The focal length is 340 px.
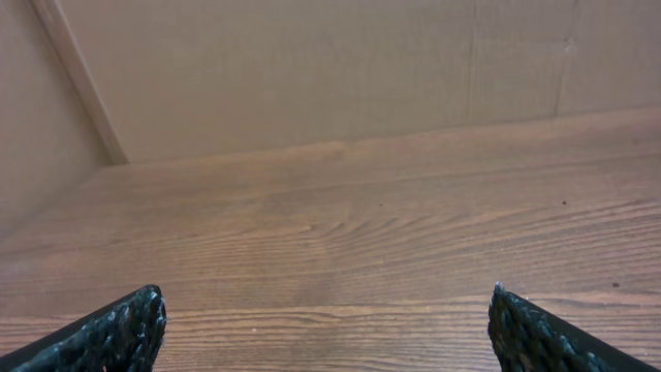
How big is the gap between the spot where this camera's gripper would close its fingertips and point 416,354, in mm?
190

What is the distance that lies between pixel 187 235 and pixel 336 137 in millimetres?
314

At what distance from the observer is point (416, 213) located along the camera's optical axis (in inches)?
15.63

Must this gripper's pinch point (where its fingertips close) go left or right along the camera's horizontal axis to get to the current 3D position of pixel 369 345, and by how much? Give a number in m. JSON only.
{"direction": "right", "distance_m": 0.030}

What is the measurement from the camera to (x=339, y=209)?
1.411 feet

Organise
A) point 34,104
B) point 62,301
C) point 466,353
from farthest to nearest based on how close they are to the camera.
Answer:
point 34,104, point 62,301, point 466,353

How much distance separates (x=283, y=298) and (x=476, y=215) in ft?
0.751

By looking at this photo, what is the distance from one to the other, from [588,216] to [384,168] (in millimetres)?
251

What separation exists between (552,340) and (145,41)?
67.9 cm

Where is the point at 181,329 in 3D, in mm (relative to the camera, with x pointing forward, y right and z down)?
(303, -137, 129)

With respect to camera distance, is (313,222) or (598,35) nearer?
(313,222)

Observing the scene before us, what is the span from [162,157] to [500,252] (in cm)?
62.8

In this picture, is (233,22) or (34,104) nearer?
(233,22)

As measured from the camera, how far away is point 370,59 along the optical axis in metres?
0.555

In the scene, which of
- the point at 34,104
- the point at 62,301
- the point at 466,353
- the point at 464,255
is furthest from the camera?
the point at 34,104

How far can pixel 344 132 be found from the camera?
2.033 feet

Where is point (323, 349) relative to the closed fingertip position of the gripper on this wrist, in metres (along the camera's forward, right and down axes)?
(0.169, -0.006, 0.095)

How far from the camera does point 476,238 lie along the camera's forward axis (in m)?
0.346

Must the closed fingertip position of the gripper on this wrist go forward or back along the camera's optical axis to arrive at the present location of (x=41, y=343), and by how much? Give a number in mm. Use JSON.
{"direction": "back", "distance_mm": 34}

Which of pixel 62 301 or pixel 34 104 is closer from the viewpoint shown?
pixel 62 301

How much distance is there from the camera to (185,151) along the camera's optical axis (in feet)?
2.181

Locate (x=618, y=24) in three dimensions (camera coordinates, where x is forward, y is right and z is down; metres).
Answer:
(0.504, 0.434, -0.246)

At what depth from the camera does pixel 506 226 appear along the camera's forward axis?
1.163 ft

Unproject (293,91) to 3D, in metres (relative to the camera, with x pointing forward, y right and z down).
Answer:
(0.590, -0.067, -0.167)

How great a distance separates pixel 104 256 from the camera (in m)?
0.416

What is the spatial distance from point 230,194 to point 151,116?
0.272 m

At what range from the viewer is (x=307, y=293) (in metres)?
0.316
